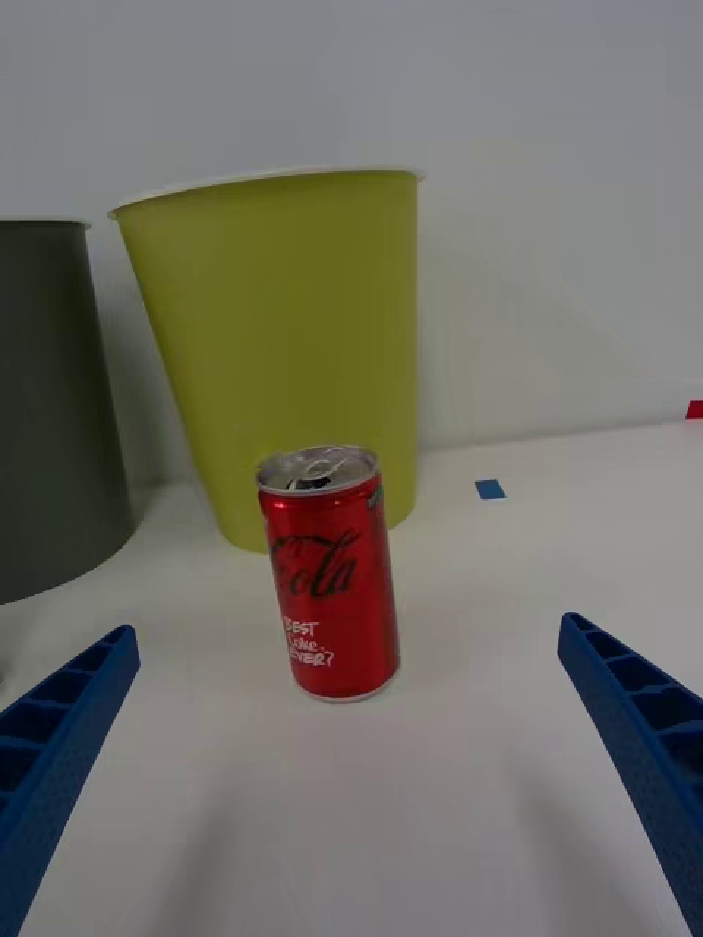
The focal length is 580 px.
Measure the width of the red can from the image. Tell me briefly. It's about 5 centimetres across.
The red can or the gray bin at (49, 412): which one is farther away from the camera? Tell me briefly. Farther: the gray bin
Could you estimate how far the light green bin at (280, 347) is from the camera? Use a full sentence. The camera is 33 centimetres from the light green bin at (280, 347).
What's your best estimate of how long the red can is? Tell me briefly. About 11 centimetres.
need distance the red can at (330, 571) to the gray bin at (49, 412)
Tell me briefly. Best guess: 24 centimetres.
